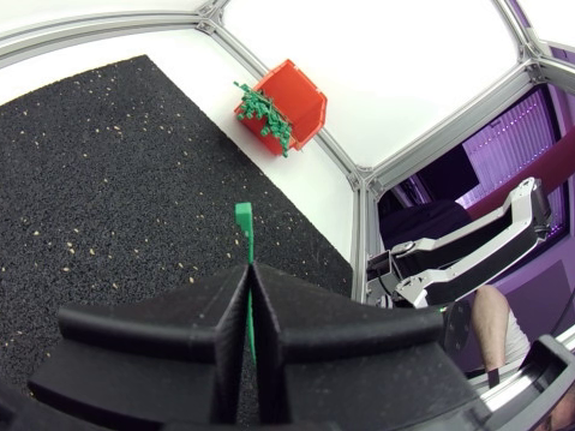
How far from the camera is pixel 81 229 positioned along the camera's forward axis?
0.655 feet

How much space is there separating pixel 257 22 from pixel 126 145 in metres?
0.598

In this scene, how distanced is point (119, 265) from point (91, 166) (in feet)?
0.374

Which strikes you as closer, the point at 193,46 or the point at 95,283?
the point at 95,283

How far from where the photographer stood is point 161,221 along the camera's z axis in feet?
0.907

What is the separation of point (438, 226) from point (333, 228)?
2.088 feet

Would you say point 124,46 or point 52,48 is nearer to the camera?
point 52,48

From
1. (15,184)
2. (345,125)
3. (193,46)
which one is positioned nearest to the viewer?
(15,184)

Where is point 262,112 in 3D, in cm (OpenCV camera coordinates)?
(-3.5, -15.4, 38.6)

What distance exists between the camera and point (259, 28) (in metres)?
0.643

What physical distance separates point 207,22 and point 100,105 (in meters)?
0.521

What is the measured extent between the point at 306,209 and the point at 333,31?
499mm

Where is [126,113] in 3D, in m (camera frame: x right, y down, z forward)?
(-0.211, -0.135, 0.297)

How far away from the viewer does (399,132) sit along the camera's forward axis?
757mm

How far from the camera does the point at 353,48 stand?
637 millimetres

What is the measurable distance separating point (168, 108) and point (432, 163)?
191.5cm

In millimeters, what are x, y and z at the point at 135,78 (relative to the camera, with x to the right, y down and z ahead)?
(-231, -211, 333)

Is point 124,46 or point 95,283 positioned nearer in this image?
point 95,283

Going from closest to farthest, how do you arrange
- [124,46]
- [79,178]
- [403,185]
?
[79,178]
[124,46]
[403,185]

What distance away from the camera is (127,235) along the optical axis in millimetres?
237

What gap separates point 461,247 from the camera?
363mm

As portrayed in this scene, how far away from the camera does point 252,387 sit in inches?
10.30

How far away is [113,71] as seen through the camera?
0.304 meters
